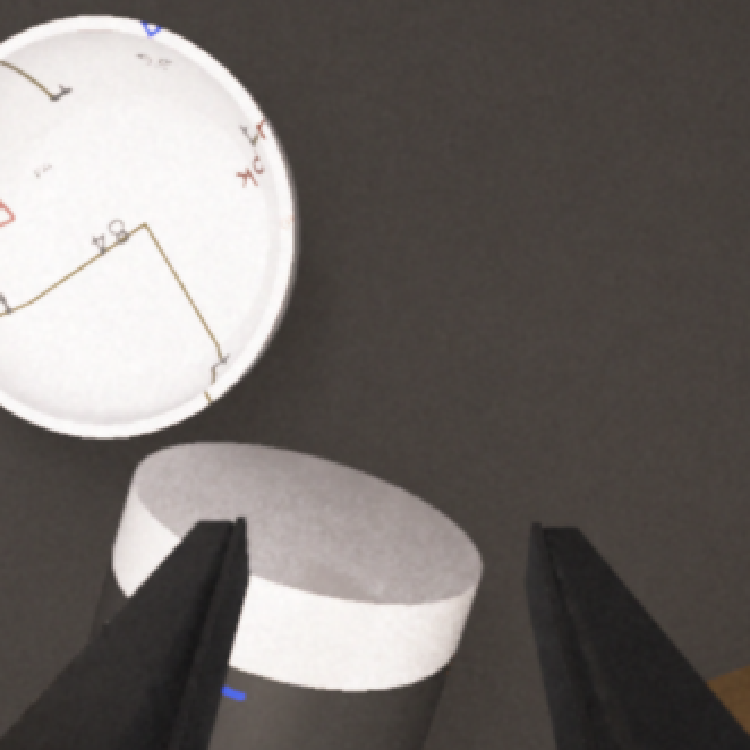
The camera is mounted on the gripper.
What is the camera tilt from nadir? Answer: 14°
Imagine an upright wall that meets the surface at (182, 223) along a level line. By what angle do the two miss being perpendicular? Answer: 0°
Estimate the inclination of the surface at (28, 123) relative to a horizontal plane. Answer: 45°
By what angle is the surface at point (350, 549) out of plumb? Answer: 0°
